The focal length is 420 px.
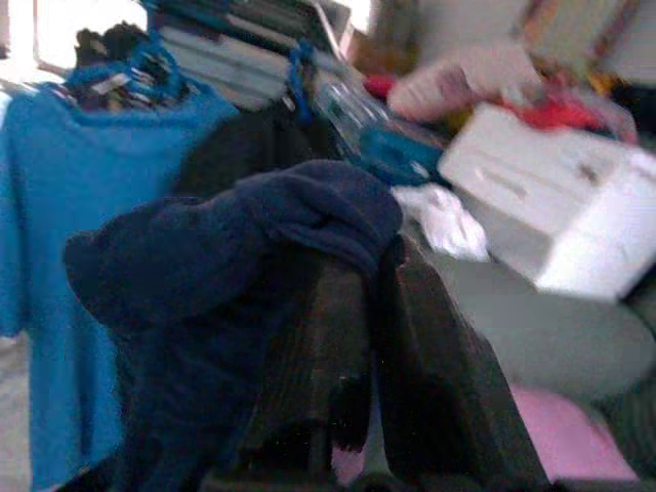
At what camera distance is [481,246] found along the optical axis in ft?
2.91

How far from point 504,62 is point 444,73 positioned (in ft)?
0.48

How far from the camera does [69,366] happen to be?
60.7 centimetres

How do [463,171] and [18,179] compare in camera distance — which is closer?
[18,179]

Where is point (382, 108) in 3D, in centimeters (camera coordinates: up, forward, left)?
(35.7, 110.4, -14.7)

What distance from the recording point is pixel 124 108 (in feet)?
1.77

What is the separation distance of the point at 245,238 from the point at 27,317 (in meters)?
0.61

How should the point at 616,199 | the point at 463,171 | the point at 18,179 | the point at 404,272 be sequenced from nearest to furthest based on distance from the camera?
the point at 404,272, the point at 18,179, the point at 616,199, the point at 463,171

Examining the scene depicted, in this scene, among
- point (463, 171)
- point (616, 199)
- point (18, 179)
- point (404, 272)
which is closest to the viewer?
point (404, 272)

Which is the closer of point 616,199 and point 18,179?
point 18,179

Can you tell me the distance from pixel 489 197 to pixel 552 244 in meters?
0.18

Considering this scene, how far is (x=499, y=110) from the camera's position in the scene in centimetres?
93.2

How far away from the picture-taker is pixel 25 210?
0.50 metres

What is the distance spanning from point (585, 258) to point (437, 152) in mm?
404

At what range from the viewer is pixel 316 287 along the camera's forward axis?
0.222 ft

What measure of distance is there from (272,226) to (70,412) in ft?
2.37

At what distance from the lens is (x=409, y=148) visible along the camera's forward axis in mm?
1006

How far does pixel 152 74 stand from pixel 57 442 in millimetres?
585

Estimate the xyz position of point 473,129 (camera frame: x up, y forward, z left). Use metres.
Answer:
(0.264, 0.973, -0.340)

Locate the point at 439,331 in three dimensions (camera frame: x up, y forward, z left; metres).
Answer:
(-0.014, 0.064, -0.017)

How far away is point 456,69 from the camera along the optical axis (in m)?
1.05

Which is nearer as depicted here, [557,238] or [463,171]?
[557,238]

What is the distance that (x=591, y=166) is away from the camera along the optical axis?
2.520 ft
